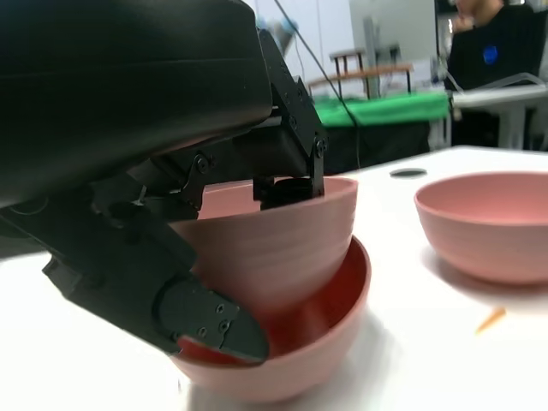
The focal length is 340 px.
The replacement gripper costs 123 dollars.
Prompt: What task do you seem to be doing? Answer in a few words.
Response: Stacking bowls.

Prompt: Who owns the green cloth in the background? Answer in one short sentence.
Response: I can't tell from the photo who owns the green cloth.

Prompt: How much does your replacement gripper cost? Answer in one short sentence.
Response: The replacement gripper costs 123 dollars.

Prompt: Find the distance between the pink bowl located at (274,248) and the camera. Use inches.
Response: approximately 4.9 inches

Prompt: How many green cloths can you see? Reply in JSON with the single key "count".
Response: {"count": 1}

